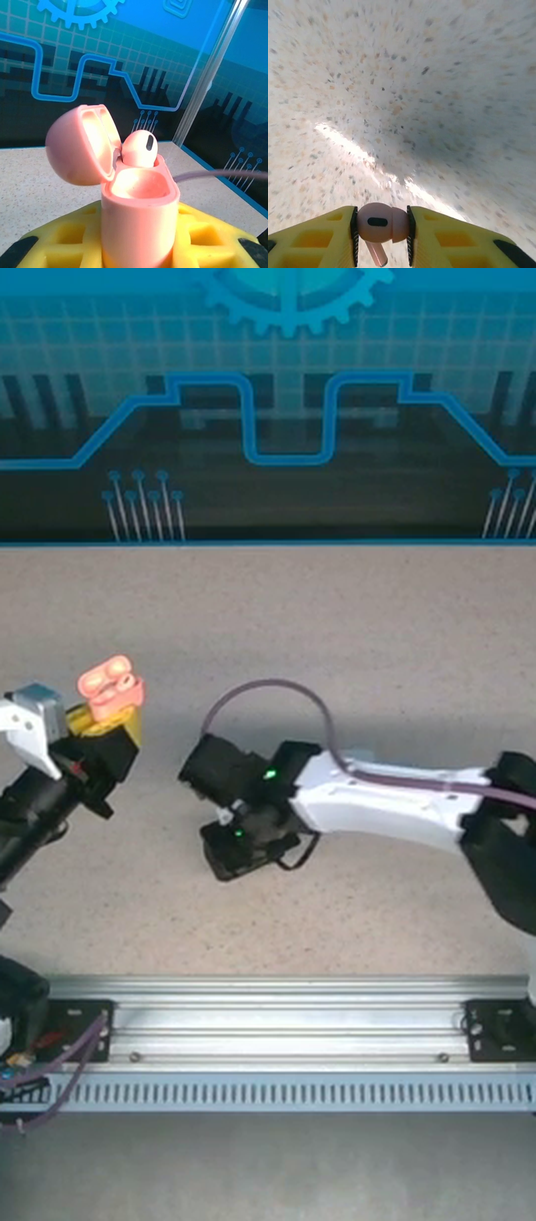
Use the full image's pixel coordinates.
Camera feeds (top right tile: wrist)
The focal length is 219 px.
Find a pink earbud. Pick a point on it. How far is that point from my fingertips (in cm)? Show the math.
Where the fingertips would meet: at (382, 217), depth: about 9.3 cm
Pink earbud: at (379, 222), depth: about 8.2 cm
Forward = object depth - fingertip depth = 8.2 - 9.3 = -1.1 cm
Right of the fingertips: about -0.1 cm
Down from the fingertips: about -0.2 cm
Straight-line distance = sqrt(forward^2 + right^2 + down^2) = sqrt((-1.1)^2 + (-0.1)^2 + (-0.2)^2) = 1.1 cm
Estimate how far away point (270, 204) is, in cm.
15.3
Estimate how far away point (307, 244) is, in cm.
7.0
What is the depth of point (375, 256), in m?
0.105
